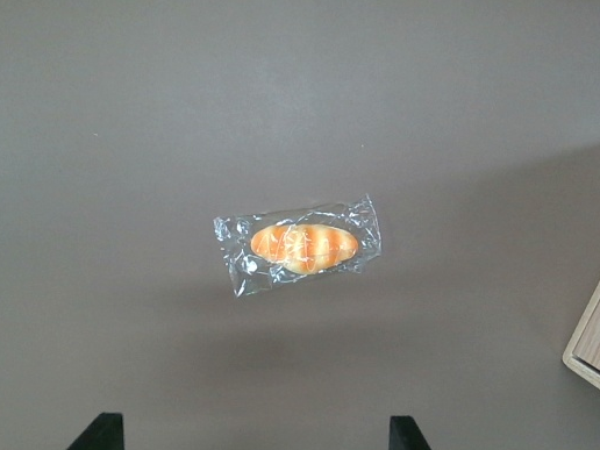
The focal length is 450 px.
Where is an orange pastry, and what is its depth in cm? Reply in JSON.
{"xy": [313, 248], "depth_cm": 54.1}
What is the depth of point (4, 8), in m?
0.524
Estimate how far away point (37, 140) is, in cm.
54.8
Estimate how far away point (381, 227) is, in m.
0.566
